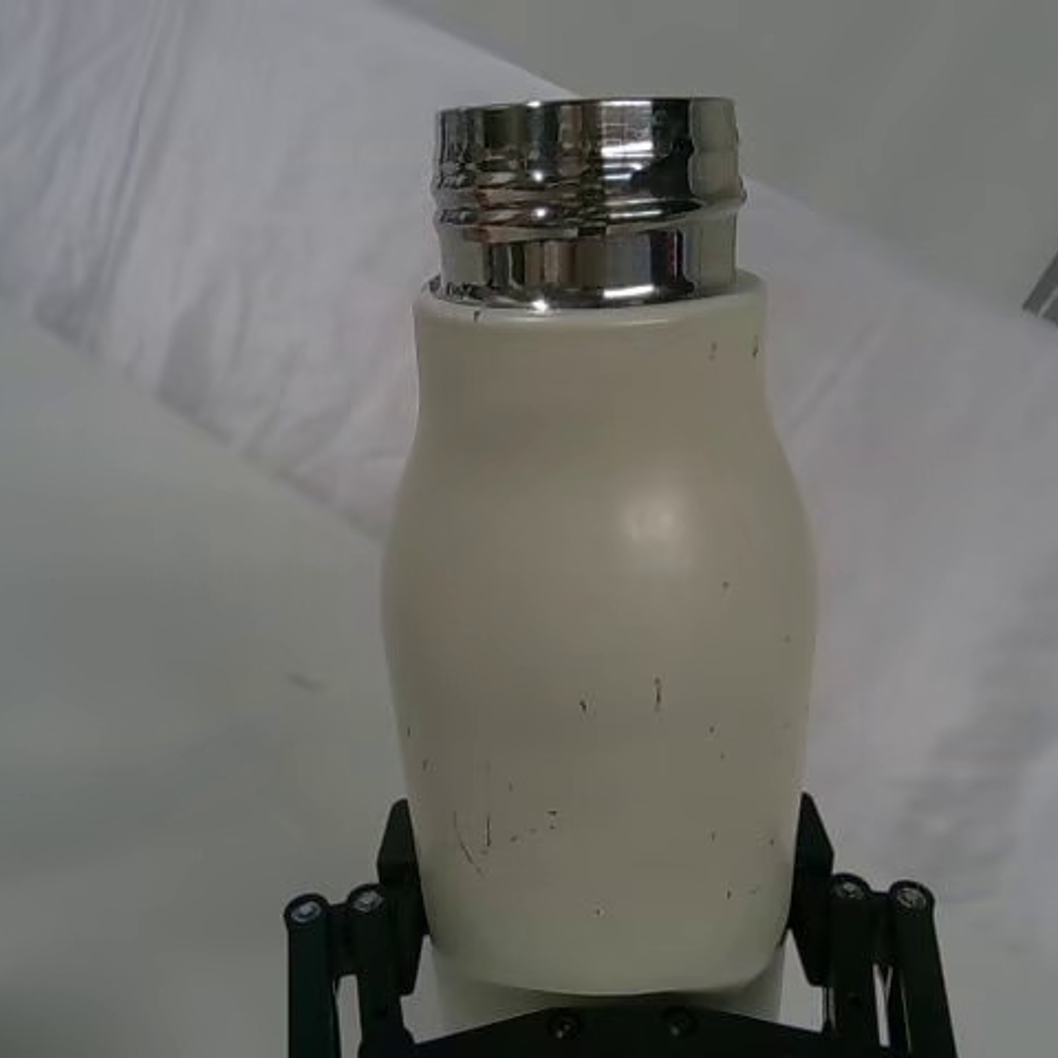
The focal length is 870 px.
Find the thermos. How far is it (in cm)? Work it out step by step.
Location: (605, 686)
Endpoints: (599, 100), (599, 995)
Span in pixels = 995 − 100 = 895 px
Real span ≈ 13.0 cm
Depth = focal length × real span / span in pixels = 870 × 13.0 / 895 = 12.6 cm
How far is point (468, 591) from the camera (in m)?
0.119
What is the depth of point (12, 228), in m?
0.713
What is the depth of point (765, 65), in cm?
69.6
